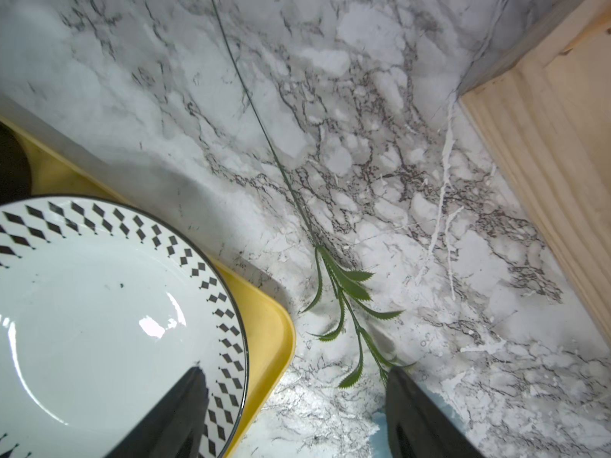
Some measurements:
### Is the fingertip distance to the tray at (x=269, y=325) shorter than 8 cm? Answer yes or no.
no

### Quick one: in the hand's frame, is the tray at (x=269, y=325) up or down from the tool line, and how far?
6.6 cm down

